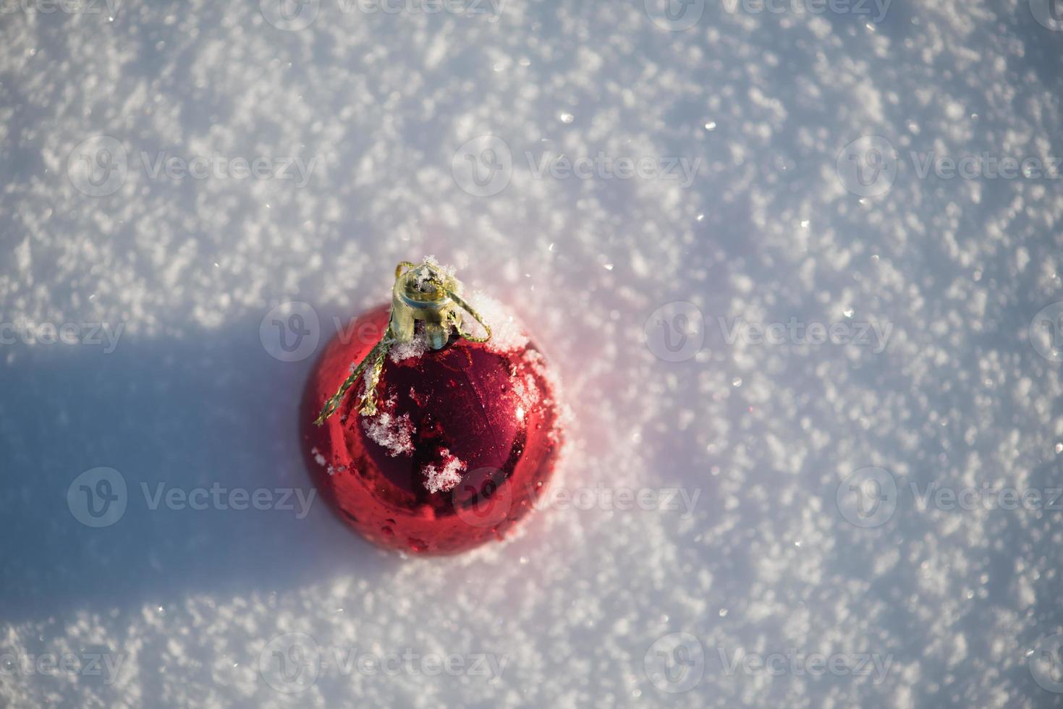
Along the optical axis, the spot at pixel (962, 235) is offset behind the red christmas ball ornament at (432, 419) by 6.3 centimeters.
The estimated depth of the spot at pixel (941, 409) from the camera is 29.6 centimeters.
Measured from the camera, the gold cord on ornament at (405, 310) is 22.2 centimeters away.
Seen from the camera, the spot at pixel (972, 41) lies at a depth of 31.2 centimeters.
